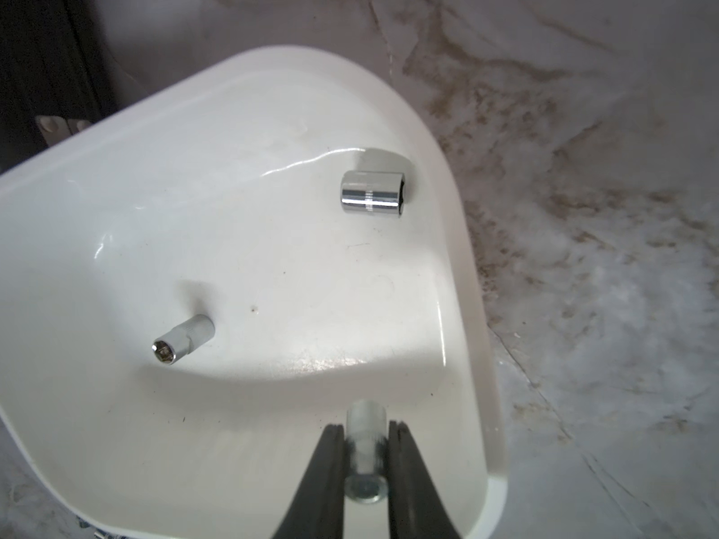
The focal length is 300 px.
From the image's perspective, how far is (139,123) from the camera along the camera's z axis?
3.48 inches

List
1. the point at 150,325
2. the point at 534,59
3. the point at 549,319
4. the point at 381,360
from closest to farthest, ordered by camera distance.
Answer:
the point at 534,59 < the point at 549,319 < the point at 381,360 < the point at 150,325

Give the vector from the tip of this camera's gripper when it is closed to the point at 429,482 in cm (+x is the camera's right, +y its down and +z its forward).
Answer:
(1.3, -0.5, -2.7)

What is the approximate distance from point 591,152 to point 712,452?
0.134 m

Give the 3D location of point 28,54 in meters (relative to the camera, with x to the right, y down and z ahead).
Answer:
(-0.138, -0.084, 0.130)

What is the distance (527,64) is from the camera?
0.364 feet

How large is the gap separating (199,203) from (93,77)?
0.235 feet

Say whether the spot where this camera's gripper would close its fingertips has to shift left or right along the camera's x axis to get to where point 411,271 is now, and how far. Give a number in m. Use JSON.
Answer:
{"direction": "right", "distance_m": 0.021}

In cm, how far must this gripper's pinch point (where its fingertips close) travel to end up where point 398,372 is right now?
6.6

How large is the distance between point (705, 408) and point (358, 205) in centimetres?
16.8

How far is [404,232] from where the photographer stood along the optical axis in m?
0.137

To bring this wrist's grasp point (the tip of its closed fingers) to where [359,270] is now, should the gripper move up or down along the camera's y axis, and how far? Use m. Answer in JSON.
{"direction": "up", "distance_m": 0.050}

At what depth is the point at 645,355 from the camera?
0.125 metres

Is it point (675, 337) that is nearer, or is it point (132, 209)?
point (675, 337)

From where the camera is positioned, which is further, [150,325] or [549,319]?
[150,325]

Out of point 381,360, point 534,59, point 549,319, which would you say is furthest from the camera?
point 381,360

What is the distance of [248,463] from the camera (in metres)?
0.171

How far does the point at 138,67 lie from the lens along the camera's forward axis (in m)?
0.159

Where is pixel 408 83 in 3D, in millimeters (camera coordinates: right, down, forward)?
(20, -72, 124)

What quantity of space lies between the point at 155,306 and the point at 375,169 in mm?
166

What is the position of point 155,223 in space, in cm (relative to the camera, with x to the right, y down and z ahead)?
(-11.8, -2.5, 17.9)

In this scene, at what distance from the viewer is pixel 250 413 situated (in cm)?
19.7

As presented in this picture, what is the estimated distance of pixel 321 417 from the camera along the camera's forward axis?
0.588 feet

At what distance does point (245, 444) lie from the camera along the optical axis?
18.5 centimetres

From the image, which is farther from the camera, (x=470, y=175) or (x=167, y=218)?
(x=167, y=218)

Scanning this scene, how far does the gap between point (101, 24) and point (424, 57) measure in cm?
16.7

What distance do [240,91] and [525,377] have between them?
0.518 ft
